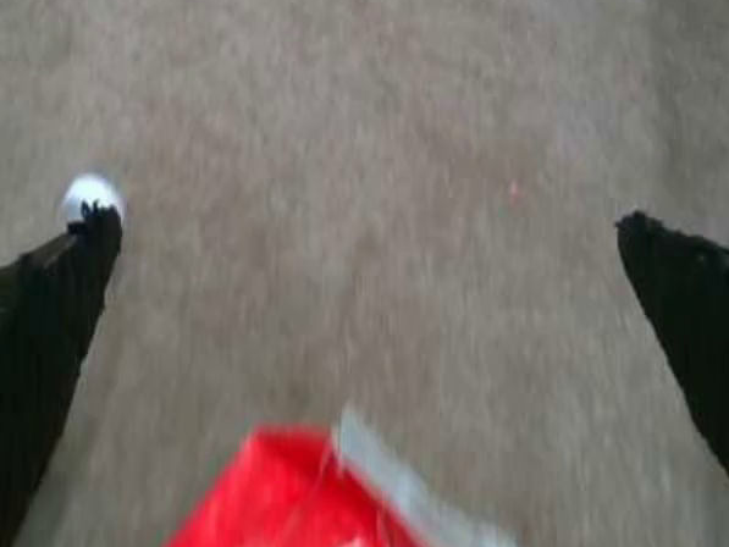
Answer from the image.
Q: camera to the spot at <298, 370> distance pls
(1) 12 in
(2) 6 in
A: (1)
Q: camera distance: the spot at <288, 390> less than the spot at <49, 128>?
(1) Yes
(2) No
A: (1)
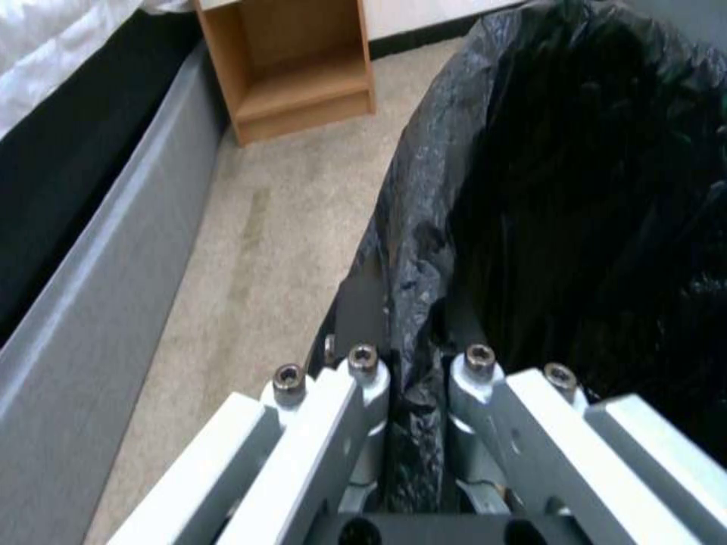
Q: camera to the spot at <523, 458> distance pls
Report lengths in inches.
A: 3 in
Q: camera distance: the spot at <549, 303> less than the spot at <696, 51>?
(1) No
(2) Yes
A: (1)
